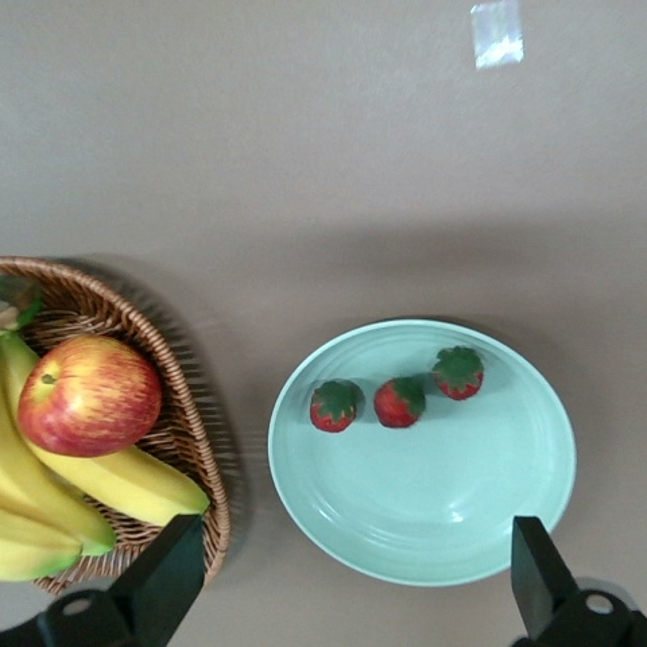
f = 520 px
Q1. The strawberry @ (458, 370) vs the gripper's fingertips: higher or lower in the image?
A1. higher

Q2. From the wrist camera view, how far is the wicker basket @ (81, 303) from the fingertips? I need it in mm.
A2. 277 millimetres

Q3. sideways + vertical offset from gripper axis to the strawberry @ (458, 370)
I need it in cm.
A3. 4.9 centimetres right, then 2.5 centimetres up

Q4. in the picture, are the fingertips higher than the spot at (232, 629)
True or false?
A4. true

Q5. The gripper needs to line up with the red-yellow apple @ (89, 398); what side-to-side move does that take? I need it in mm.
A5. 162 millimetres left

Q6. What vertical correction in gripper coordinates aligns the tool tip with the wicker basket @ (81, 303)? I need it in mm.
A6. 63 millimetres up

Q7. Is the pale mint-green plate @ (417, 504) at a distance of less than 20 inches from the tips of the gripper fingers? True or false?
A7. true

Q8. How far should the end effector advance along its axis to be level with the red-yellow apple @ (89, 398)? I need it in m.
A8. 0.132 metres

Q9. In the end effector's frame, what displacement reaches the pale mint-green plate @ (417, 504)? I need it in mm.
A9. 28 millimetres right, then 81 millimetres down, then 203 millimetres forward

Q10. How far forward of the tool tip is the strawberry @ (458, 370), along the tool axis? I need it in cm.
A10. 14.9 centimetres

